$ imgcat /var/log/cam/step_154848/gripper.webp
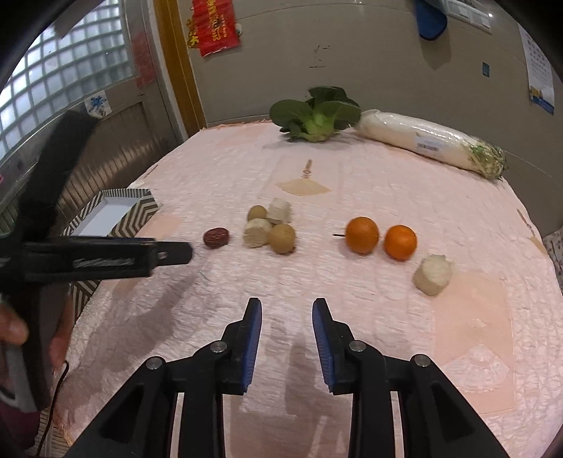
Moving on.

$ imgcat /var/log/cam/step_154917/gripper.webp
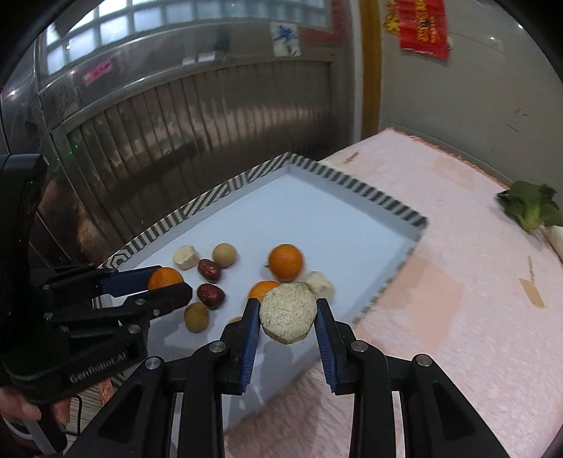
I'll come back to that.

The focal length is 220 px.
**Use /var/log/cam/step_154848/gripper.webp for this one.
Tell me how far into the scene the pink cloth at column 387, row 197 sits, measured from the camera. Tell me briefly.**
Roughly 24.9 cm.

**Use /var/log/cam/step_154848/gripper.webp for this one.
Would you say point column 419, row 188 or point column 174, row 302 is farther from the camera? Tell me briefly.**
Probably point column 419, row 188.

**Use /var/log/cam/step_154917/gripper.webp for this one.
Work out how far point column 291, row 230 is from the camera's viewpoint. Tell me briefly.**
Somewhere near 25.0 cm.

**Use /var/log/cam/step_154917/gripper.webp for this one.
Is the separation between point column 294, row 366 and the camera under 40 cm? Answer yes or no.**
Yes.

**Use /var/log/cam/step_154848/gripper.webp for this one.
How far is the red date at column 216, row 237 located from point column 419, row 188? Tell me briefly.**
About 27.6 cm.

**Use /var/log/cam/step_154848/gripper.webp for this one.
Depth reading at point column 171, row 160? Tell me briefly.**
Roughly 46.1 cm.

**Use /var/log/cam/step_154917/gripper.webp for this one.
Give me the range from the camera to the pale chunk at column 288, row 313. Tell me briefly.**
About 10.9 cm.

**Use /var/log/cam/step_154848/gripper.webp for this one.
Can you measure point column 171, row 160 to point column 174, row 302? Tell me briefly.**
Around 42.8 cm, point to point.

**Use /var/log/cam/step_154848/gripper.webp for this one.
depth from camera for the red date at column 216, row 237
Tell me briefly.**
Roughly 21.9 cm.

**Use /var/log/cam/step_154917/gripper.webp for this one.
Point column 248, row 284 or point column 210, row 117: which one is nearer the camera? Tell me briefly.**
Point column 248, row 284, it seems.

